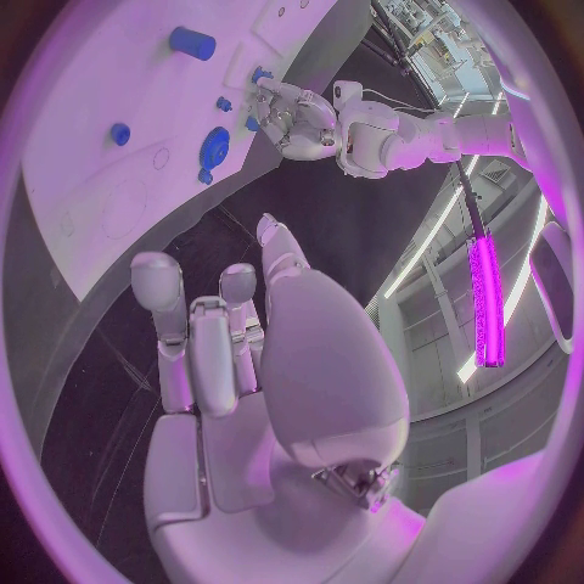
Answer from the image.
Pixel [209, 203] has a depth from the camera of thirty-four centimetres.
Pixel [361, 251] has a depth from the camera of one hundred fourteen centimetres.
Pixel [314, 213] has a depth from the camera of one hundred four centimetres.
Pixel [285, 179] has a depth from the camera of ninety-five centimetres.
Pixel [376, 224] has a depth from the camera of one hundred five centimetres.
